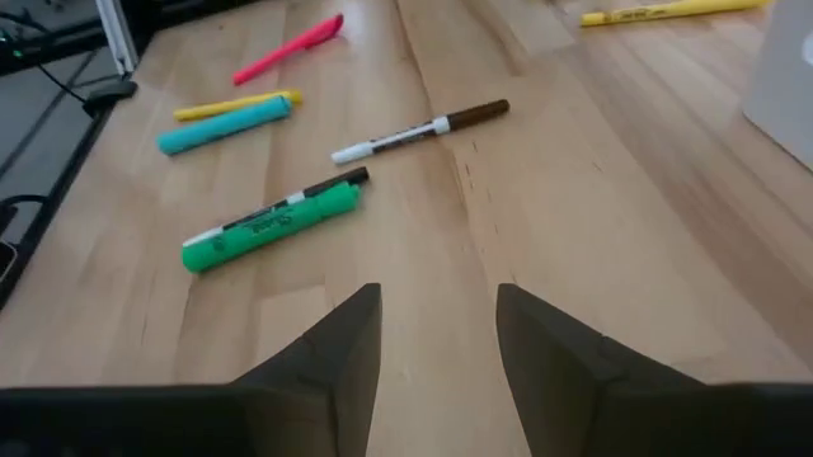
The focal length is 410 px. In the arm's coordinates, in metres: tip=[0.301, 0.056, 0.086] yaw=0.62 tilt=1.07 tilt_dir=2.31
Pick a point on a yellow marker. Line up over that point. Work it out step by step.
Yellow marker: pixel (207, 109)
Going straight down, the gripper lands at: (474, 412)
Error right in the image ≈ -0.219 m
Error up in the image ≈ 0.280 m
Image right, in the arm's axes = (cos(yaw), sin(yaw)) = (cos(0.62), sin(0.62)) = (0.814, 0.581)
Image up, in the arm's axes = (-sin(yaw), cos(yaw)) = (-0.581, 0.814)
Move = error right × image right + error up × image up = -0.219 × (0.814, 0.581) + 0.280 × (-0.581, 0.814) = (-0.341, 0.101) m
New position = tip + move = (0.301, 0.056) + (-0.341, 0.101) = (-0.040, 0.157) m
Length of the move = √((-0.341)² + 0.101²) = 0.356 m
Lined up to begin with (within 0.02 m)? 0.356 ≥ 0.02, so no
